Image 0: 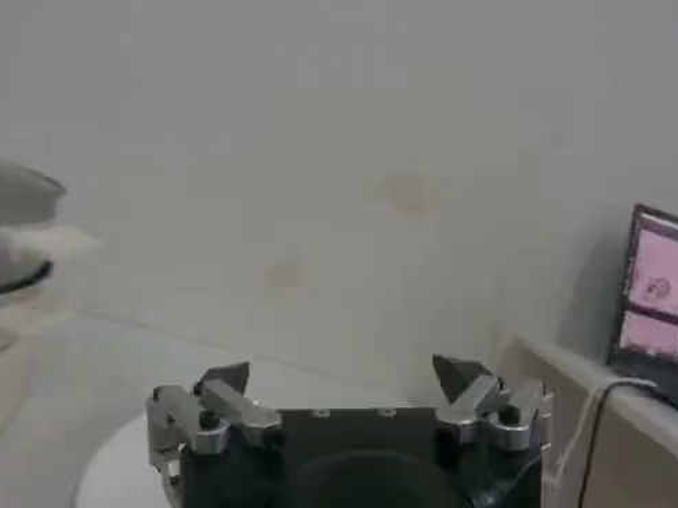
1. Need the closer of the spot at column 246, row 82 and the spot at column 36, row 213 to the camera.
Between the spot at column 246, row 82 and the spot at column 36, row 213, the one that comes first in depth is the spot at column 36, row 213.
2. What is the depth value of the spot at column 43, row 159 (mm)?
The spot at column 43, row 159 appears at a camera distance of 634 mm.
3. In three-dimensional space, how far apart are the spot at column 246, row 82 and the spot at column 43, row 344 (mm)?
The segment joining the spot at column 246, row 82 and the spot at column 43, row 344 has a length of 449 mm.
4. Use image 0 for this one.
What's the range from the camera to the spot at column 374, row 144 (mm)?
From where the picture was taken, the spot at column 374, row 144 is about 696 mm away.
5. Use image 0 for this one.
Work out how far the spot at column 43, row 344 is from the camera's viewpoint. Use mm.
The spot at column 43, row 344 has a depth from the camera of 549 mm.
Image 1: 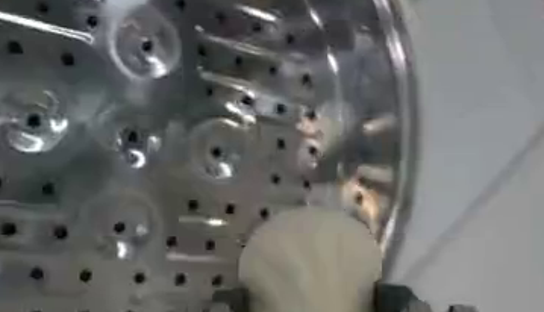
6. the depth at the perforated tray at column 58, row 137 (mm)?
From the viewpoint of this photo, the perforated tray at column 58, row 137 is 261 mm away.
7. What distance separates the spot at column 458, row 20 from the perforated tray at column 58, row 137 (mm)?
In the real scene, the spot at column 458, row 20 and the perforated tray at column 58, row 137 are separated by 491 mm, point to point.
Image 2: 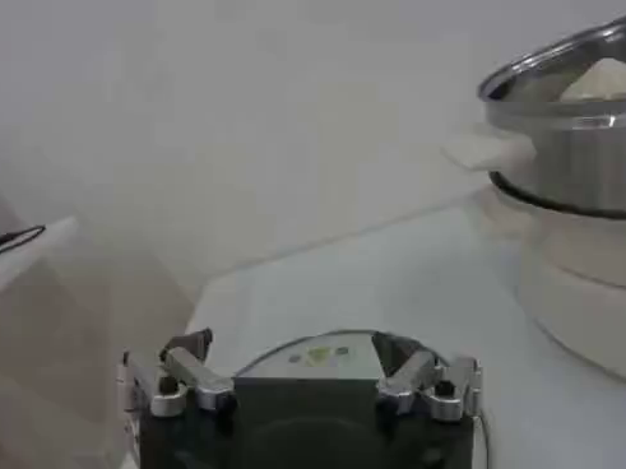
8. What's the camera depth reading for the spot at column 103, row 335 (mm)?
Seen from the camera, the spot at column 103, row 335 lies at a depth of 838 mm.
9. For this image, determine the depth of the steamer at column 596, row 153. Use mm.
The scene depth at the steamer at column 596, row 153 is 258 mm.
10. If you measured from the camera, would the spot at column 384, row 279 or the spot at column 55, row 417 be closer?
Of the spot at column 384, row 279 and the spot at column 55, row 417, the lower depth value goes to the spot at column 384, row 279.
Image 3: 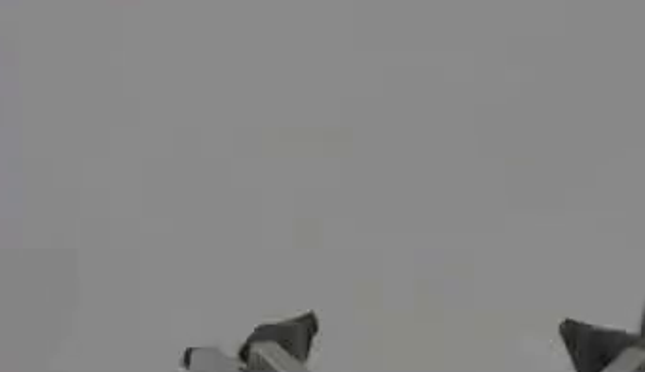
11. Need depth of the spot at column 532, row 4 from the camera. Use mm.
Relative to the camera, the spot at column 532, row 4 sits at a depth of 508 mm.
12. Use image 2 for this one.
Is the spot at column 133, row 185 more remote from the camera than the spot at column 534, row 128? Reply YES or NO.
YES.
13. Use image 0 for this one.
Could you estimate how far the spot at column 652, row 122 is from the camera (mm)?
The spot at column 652, row 122 has a depth from the camera of 753 mm.
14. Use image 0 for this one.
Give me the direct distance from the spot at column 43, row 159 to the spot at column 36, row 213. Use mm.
The distance of the spot at column 43, row 159 from the spot at column 36, row 213 is about 375 mm.
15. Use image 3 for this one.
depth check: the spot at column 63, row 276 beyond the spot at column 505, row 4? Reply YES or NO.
YES.
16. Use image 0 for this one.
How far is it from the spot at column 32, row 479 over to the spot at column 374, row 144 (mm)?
distance from the spot at column 32, row 479 to the spot at column 374, row 144 is roughly 579 mm
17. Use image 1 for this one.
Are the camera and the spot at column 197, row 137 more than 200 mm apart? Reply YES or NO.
YES.
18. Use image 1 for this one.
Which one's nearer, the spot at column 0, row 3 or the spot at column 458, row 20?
Comparing the spot at column 0, row 3 and the spot at column 458, row 20, the smaller distance from the camera belongs to the spot at column 0, row 3.
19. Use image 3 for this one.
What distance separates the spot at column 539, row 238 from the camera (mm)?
From the lens, the spot at column 539, row 238 is about 538 mm away.
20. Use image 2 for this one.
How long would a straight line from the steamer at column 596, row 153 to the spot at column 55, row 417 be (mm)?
Straight-line distance, the steamer at column 596, row 153 to the spot at column 55, row 417: 1144 mm.
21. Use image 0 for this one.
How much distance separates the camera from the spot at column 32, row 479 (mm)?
From where the picture was taken, the spot at column 32, row 479 is about 346 mm away.
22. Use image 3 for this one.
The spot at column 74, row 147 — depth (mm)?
The spot at column 74, row 147 sits 588 mm from the camera.
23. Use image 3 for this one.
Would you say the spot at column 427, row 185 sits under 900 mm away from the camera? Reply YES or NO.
YES.
